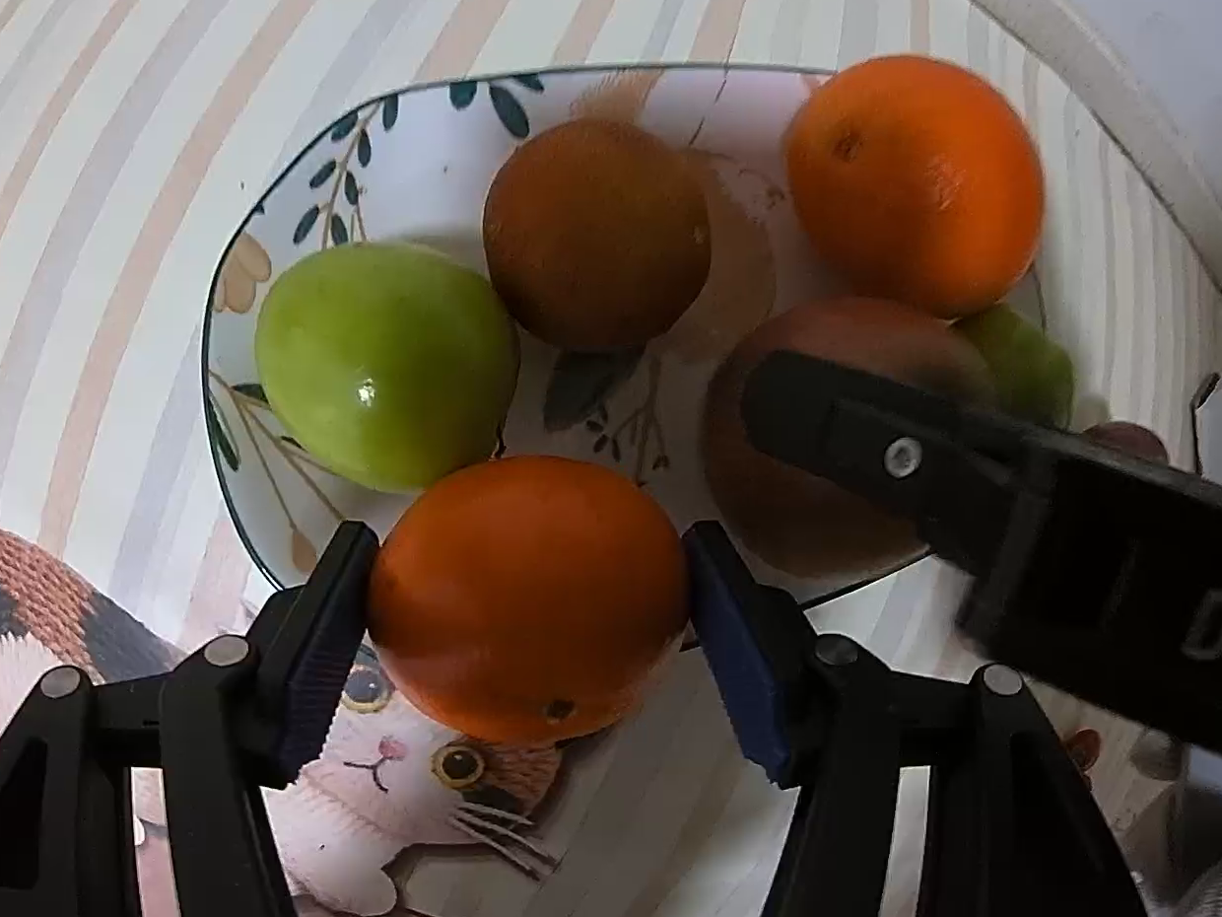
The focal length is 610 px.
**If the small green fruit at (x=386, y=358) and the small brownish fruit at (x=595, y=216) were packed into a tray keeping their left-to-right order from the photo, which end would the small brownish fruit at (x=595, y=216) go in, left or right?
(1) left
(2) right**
2

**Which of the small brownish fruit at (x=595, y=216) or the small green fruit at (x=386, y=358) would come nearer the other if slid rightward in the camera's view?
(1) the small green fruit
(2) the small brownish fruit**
1

